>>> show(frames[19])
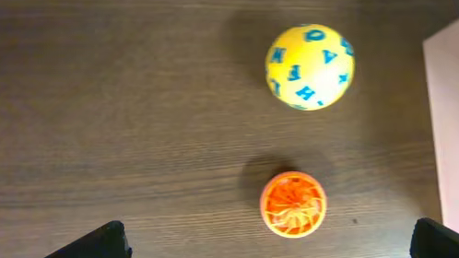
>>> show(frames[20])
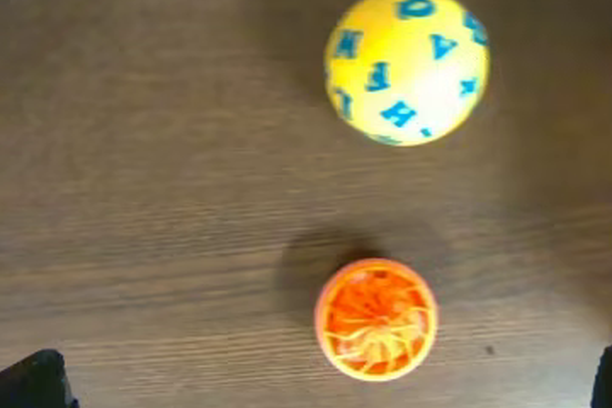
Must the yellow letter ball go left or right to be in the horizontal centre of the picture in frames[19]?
Left
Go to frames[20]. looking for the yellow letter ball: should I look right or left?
Right
